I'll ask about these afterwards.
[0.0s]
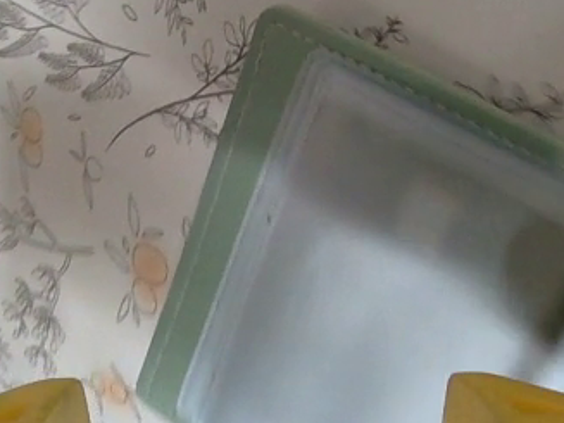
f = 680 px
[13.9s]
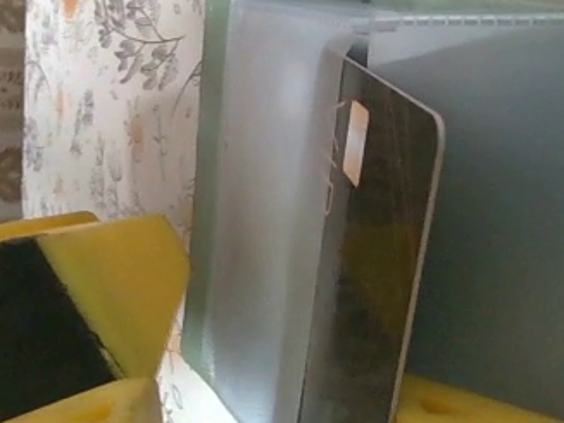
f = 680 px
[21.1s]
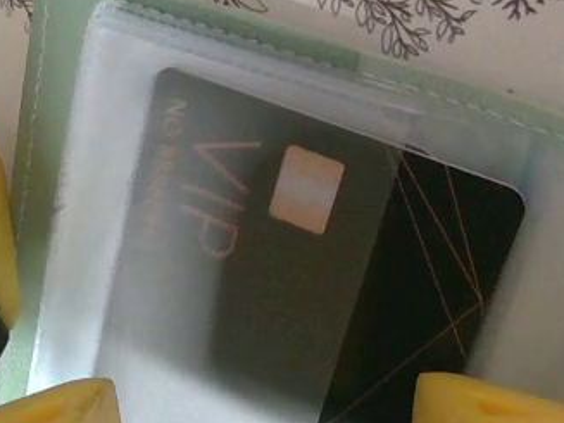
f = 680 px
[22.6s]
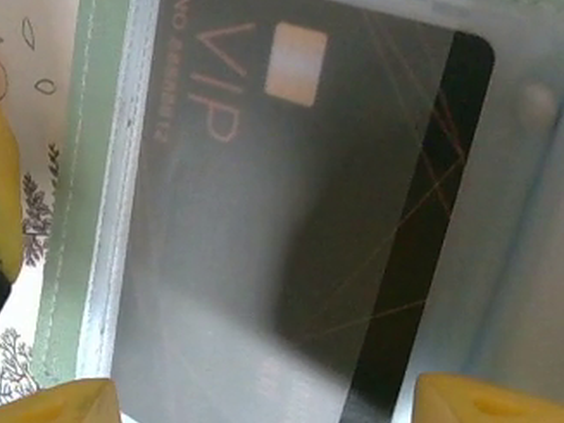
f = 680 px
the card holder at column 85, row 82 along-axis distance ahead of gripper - 6 cm
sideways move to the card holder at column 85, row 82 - left 4 cm
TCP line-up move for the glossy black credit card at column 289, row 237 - right 0 cm, up 1 cm
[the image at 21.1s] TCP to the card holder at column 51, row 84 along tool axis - 5 cm
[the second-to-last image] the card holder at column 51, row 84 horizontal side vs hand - left
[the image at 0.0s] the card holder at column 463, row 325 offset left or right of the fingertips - right 3 cm
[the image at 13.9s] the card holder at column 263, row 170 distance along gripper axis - 5 cm
